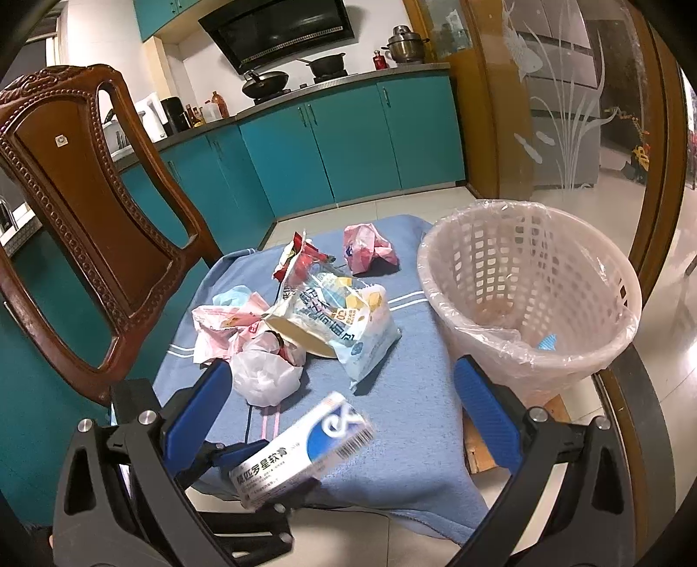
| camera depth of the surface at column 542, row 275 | 0.341 m |
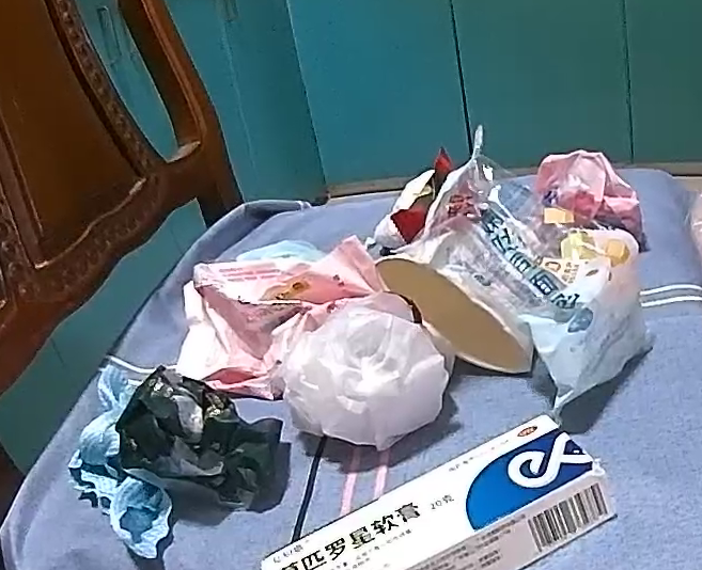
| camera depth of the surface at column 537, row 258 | 0.300 m |
